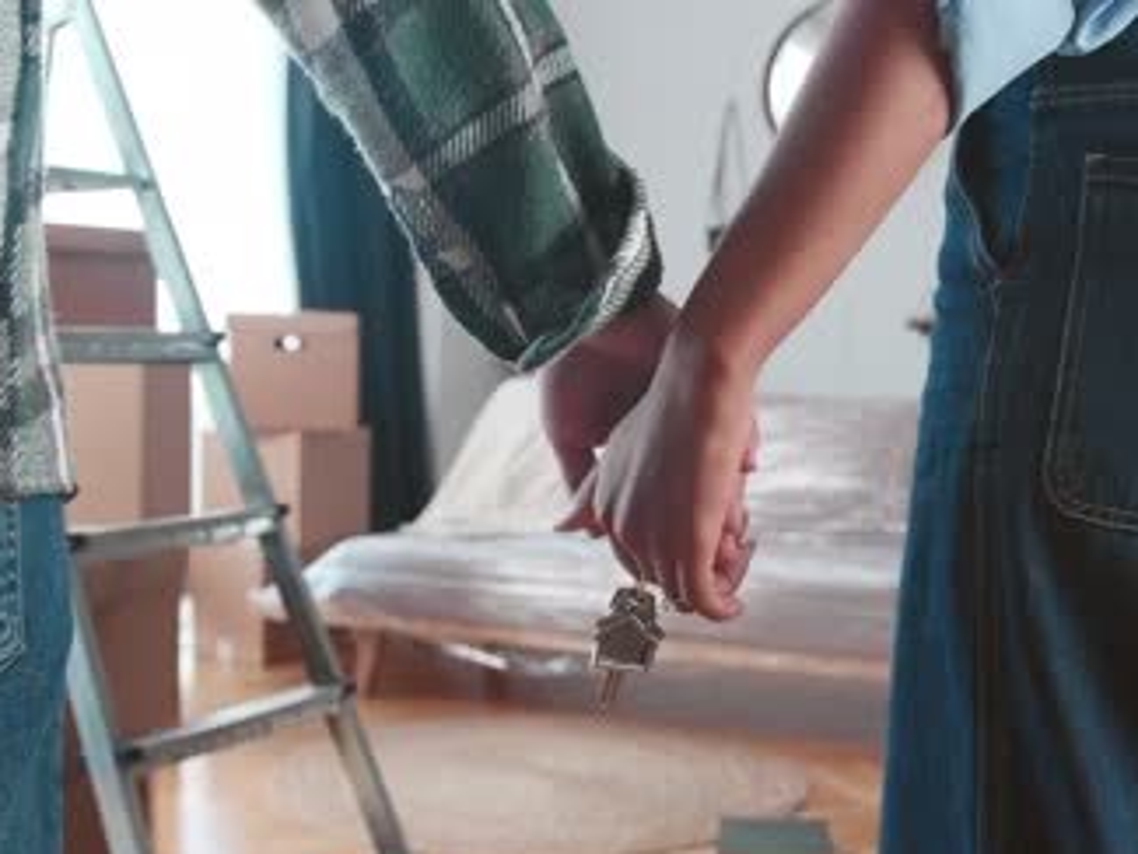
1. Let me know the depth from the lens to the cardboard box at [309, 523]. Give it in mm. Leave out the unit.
4979
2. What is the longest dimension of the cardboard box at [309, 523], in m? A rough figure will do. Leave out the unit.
0.51
